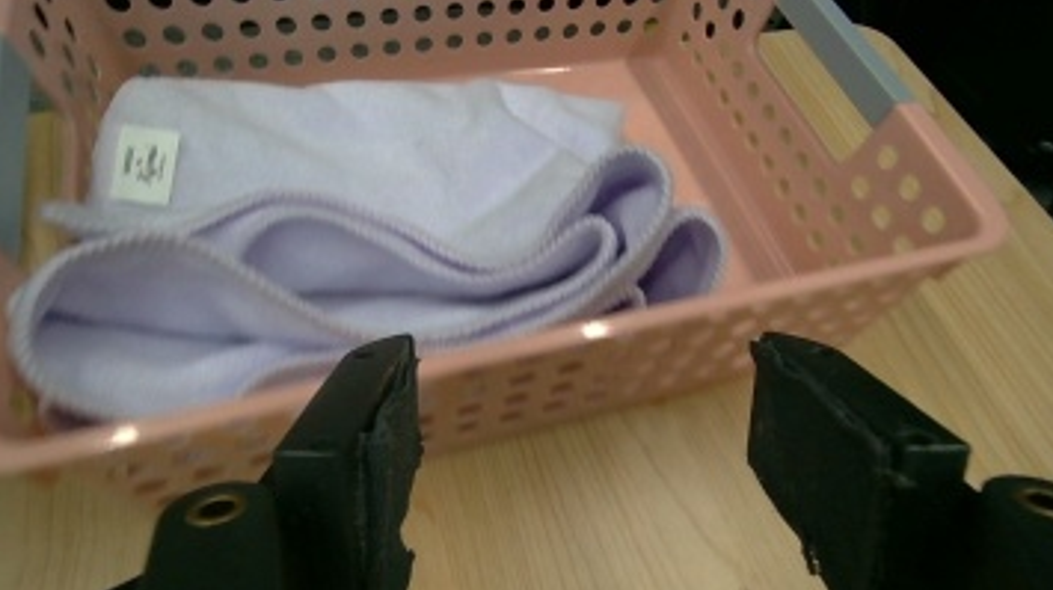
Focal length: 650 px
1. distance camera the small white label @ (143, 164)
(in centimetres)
Estimated at 22.4 centimetres.
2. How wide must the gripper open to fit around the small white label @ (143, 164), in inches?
roughly 0.8 inches
